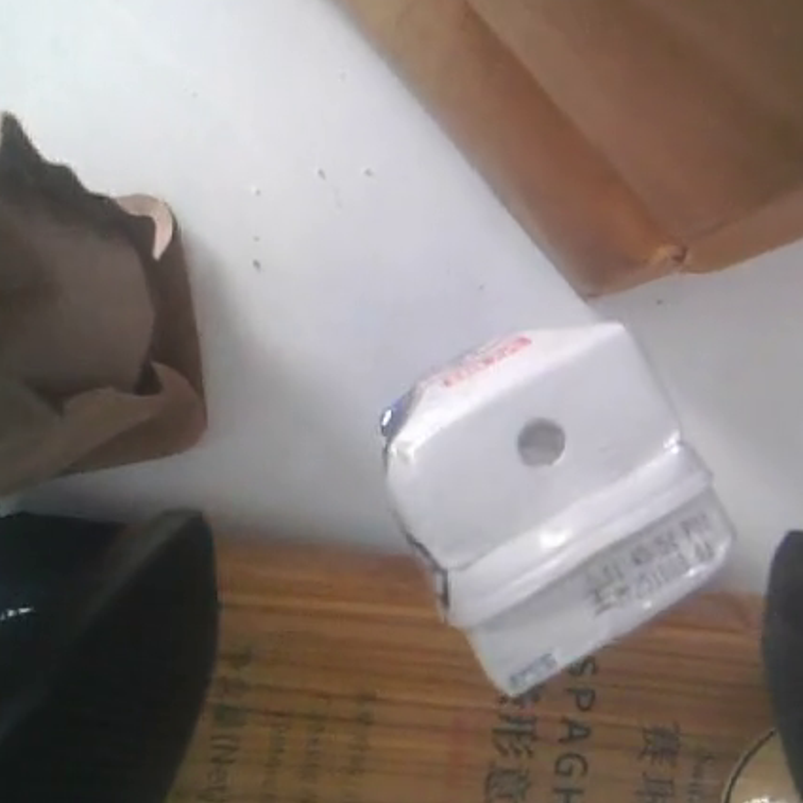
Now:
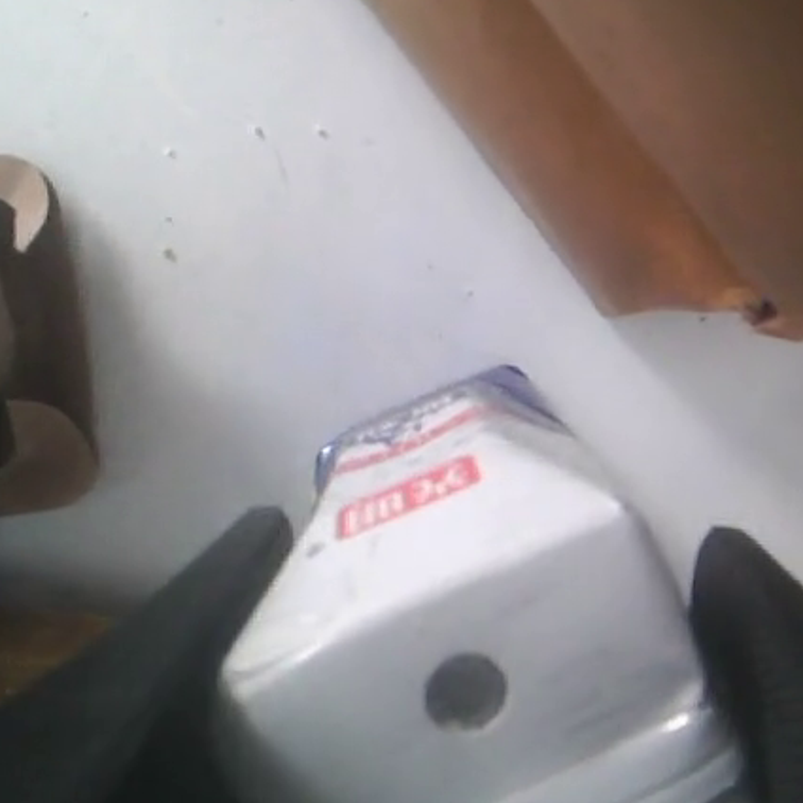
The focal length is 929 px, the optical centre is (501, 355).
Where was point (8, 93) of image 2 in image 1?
[138, 151]
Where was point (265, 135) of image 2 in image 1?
[325, 175]
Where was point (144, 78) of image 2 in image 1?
[236, 137]
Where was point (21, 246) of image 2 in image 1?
[157, 254]
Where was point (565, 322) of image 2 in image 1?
[556, 307]
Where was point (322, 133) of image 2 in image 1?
[367, 172]
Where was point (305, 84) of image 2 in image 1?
[354, 137]
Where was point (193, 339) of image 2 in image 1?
[275, 328]
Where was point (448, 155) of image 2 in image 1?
[463, 185]
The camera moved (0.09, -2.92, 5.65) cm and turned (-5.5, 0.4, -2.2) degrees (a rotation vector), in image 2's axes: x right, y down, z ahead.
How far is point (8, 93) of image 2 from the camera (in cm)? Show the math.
Match in image 1: (138, 151)
Lens distortion: small
With the camera's turn undone = (138, 151) rotated by (5.5, -0.4, 2.2) degrees = (131, 40)
Parallax in x = 131 − 8 = 123 px
Pixels from centre = 131 − 501 = -370 px
Depth = (focal length × move right − pixels from centre × move ahead) / parallax = (929 × 0.09 − (-370) × 5.65) / 123 = (83.61 − (-2090.5)) / 123 = 2174.11 / 123 = 17.7 cm
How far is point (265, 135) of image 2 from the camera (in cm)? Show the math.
Match in image 1: (325, 175)
Lens distortion: small
With the camera's turn undone = (325, 175) rotated by (5.5, -0.4, 2.2) degrees = (323, 73)
Parallax in y = 73 − 135 = -62 px
Pixels from centre = 73 − 355 = -282 px
Depth = (focal length × move down − pixels from centre × move ahead) / parallax = (929 × (-2.92) − (-282) × 5.65) / (-62) = (-2712.68 − (-1593.3)) / (-62) = -1119.38 / (-62) = 18.1 cm
